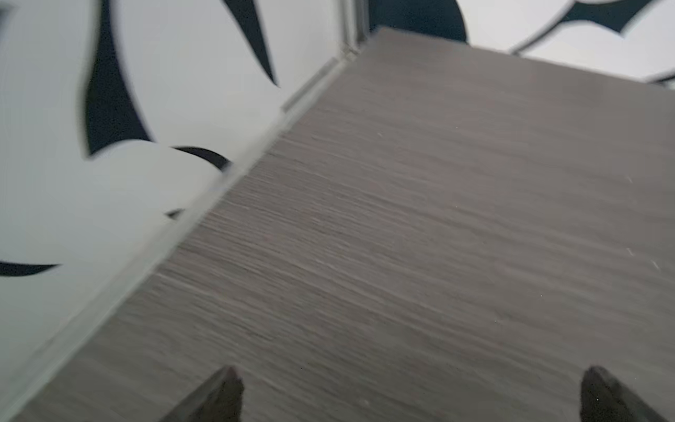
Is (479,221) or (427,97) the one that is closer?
(479,221)

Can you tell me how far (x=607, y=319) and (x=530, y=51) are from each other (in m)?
0.323

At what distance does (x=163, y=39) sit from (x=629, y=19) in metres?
0.436

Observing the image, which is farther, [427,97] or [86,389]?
[427,97]

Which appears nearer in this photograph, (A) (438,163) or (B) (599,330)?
(B) (599,330)

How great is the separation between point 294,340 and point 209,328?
4.7 cm

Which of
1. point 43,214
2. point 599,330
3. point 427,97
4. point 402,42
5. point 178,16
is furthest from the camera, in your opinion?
point 402,42

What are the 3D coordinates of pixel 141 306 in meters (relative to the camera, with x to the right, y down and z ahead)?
(-0.104, 0.048, 0.222)

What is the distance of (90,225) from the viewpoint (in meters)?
0.276

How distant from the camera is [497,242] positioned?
0.214m

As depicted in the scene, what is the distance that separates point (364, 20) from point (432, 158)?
0.271 metres

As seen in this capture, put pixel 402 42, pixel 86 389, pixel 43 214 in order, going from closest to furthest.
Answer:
1. pixel 86 389
2. pixel 43 214
3. pixel 402 42

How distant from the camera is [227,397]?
3.97 inches

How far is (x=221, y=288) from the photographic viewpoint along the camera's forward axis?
0.731ft

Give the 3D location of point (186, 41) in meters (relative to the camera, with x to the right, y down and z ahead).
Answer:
(-0.113, -0.124, 0.293)

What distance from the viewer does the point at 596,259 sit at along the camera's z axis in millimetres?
195

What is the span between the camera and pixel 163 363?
20.0 centimetres

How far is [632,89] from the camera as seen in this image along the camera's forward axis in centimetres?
30.3

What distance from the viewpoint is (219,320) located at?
0.690 ft

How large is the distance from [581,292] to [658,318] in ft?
0.135

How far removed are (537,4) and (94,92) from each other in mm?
408

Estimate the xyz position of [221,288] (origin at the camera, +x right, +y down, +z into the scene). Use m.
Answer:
(-0.063, 0.041, 0.223)

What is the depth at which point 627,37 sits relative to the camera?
1.041 ft
